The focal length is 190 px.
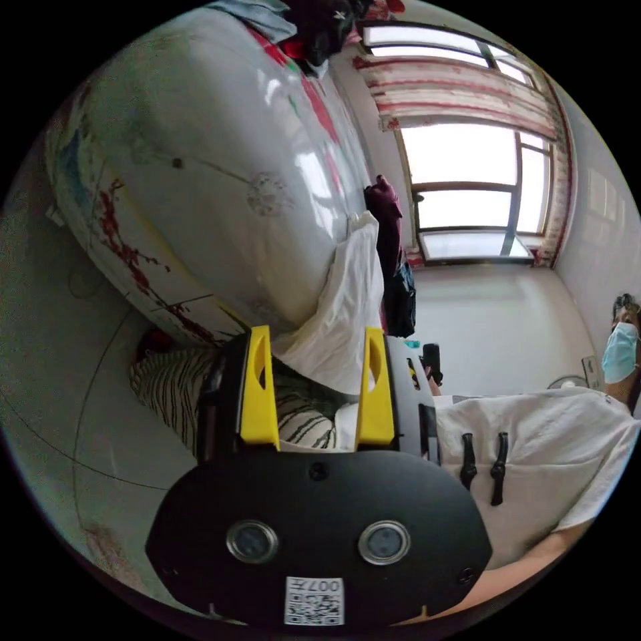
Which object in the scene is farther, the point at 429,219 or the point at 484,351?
the point at 429,219

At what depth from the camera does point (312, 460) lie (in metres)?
0.05

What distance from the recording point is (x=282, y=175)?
0.474ft

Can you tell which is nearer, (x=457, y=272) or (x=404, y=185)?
(x=404, y=185)

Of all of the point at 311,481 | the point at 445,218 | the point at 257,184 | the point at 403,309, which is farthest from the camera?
the point at 445,218

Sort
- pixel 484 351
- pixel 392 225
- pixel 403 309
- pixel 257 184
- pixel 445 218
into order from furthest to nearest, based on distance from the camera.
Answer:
pixel 445 218 → pixel 484 351 → pixel 403 309 → pixel 392 225 → pixel 257 184

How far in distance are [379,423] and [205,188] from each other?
204mm

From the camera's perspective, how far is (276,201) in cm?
15.0

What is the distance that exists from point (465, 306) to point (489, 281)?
2.037 ft

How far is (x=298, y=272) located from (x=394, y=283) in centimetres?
96.5

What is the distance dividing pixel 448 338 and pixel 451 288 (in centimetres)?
78.6

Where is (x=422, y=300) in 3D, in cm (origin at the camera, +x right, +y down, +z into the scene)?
(133.0, -34.8, 232.3)

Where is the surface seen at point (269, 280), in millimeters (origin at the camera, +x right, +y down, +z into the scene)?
(-60, -49, 197)

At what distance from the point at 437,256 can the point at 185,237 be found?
285.5 centimetres

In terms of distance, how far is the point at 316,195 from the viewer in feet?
0.66

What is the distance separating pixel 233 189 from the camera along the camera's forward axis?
12.4 centimetres

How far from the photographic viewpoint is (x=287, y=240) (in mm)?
178

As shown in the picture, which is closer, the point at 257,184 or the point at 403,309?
the point at 257,184

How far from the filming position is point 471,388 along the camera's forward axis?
151.1 cm

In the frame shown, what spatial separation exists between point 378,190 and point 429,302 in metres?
1.90

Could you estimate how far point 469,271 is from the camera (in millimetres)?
2175

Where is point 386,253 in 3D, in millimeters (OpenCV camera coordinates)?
(350, -408, 977)

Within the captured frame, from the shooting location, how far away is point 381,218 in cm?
82.0
